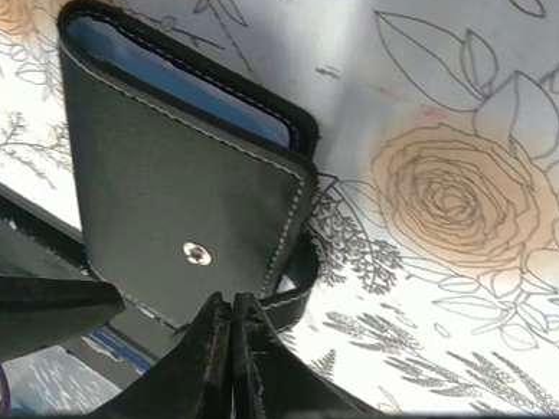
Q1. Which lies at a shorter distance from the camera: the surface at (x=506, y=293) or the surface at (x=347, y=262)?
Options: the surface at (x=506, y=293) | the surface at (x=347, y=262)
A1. the surface at (x=506, y=293)

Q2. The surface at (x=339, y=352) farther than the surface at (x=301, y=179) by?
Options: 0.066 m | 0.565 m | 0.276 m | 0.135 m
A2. 0.066 m

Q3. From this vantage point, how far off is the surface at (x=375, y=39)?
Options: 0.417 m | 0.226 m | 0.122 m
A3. 0.122 m

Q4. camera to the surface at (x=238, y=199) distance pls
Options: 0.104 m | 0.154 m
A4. 0.154 m

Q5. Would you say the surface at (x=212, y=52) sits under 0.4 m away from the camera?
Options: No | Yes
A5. Yes

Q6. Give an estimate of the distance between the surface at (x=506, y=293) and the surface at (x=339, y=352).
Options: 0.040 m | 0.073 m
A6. 0.073 m

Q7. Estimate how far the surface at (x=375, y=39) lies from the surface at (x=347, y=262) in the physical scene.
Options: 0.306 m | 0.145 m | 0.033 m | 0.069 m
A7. 0.069 m

